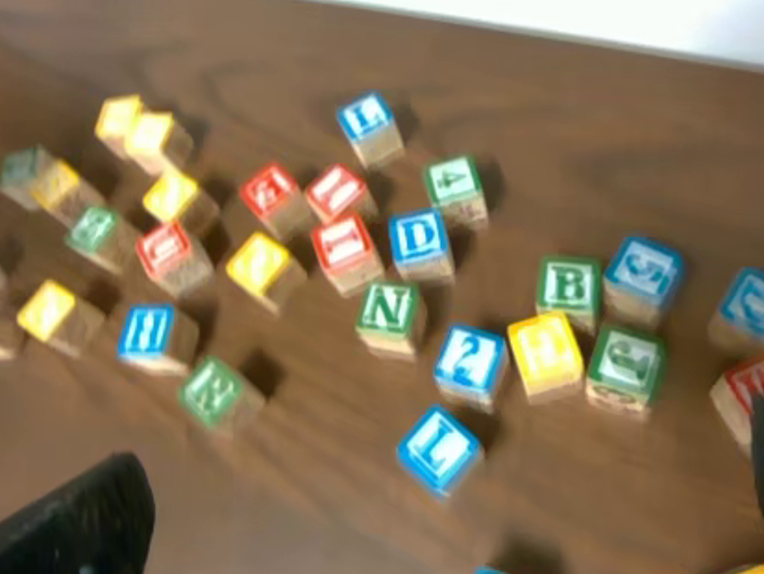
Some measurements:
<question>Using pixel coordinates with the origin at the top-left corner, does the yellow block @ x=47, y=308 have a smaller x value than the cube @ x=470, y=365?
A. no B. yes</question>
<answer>B. yes</answer>
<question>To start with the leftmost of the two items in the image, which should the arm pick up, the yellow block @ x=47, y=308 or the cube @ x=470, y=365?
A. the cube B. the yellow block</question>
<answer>B. the yellow block</answer>
